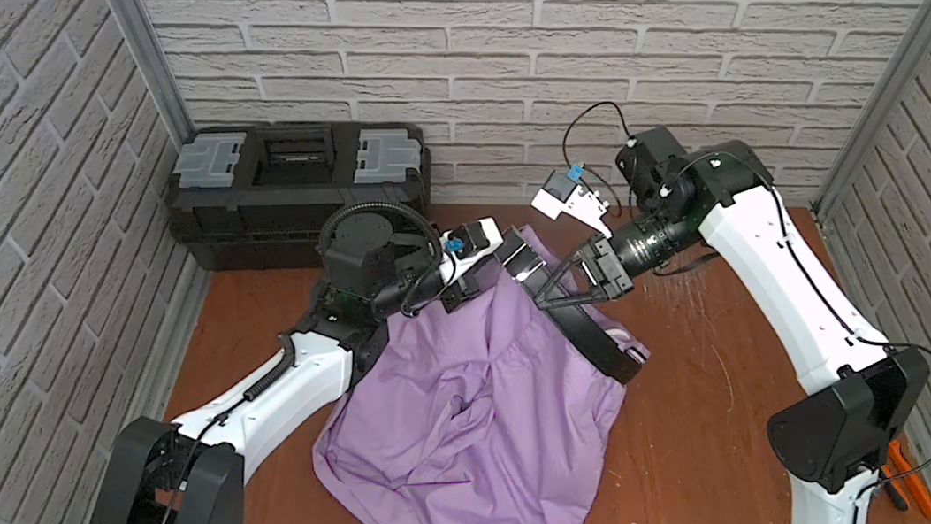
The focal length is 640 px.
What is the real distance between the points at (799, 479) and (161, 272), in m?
1.005
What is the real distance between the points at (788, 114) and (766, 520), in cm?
67.7
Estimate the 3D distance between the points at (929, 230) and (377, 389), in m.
0.872
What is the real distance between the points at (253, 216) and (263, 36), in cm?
28.5
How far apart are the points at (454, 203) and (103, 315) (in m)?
0.609
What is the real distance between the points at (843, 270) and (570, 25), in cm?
68.7
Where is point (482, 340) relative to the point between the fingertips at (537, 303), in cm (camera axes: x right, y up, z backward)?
-6.3, -5.7, -13.6
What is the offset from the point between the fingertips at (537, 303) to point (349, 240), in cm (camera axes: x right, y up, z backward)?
-19.3, 6.7, 6.9
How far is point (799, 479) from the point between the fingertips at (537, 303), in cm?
30.1
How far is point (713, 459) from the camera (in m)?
0.916
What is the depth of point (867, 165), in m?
1.151
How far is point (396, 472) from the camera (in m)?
0.869
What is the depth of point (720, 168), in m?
0.587
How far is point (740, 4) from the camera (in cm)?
97.2
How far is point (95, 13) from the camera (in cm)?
89.5
